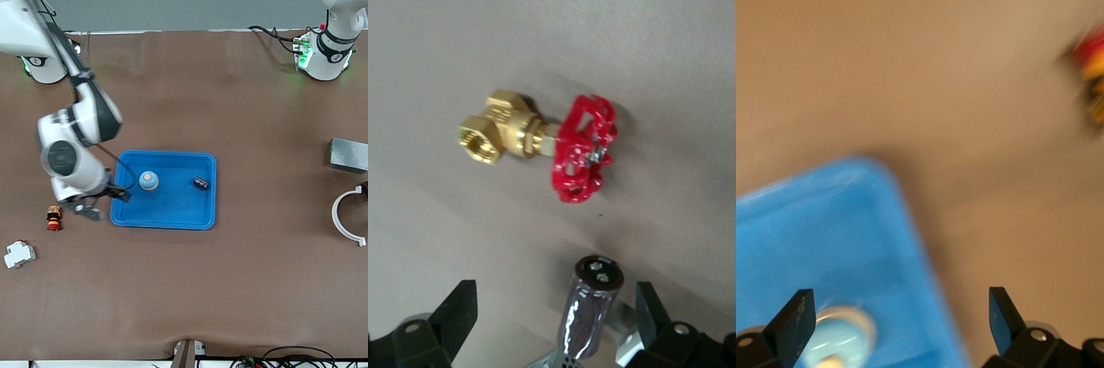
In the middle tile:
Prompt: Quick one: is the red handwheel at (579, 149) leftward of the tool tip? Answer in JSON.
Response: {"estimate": false}

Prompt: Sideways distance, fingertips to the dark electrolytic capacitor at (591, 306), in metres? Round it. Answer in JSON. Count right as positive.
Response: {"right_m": 0.02}

